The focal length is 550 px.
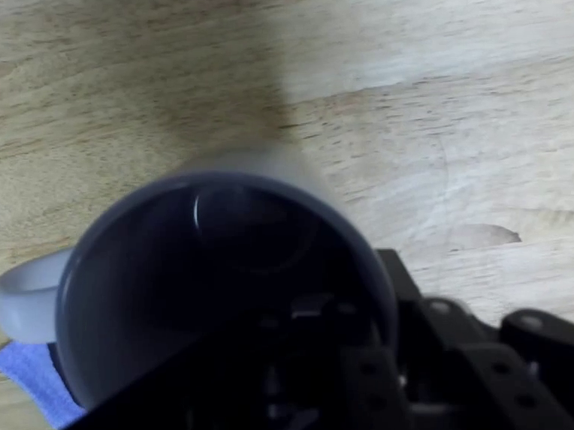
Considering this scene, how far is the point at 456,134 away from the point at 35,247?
0.857ft

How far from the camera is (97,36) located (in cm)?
29.9

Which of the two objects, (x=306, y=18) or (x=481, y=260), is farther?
(x=481, y=260)

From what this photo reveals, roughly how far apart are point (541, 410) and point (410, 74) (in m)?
0.235

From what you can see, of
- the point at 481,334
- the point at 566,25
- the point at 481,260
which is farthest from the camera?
the point at 481,260

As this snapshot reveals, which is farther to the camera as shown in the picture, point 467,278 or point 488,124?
point 467,278

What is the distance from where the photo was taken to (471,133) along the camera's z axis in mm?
306

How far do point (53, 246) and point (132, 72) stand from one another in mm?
122

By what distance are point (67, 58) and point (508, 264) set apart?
27.9cm

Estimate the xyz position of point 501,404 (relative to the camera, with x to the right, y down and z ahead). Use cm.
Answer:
(3.4, 3.0, 8.9)

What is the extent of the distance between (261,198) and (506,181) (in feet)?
0.497

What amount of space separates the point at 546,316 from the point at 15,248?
1.037 ft

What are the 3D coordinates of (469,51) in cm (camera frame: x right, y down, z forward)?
(9.5, -8.5, 29.2)

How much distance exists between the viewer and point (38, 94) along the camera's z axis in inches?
12.21

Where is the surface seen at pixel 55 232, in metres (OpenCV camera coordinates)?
(-0.144, 0.011, 0.337)

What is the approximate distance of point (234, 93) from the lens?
305mm

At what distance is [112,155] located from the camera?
32.0 centimetres

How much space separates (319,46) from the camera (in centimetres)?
29.5

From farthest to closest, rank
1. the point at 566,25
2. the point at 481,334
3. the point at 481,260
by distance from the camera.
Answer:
the point at 481,260
the point at 566,25
the point at 481,334

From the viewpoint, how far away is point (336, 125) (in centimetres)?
30.8

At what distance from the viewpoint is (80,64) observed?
0.997ft

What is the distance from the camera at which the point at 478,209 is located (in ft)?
1.048
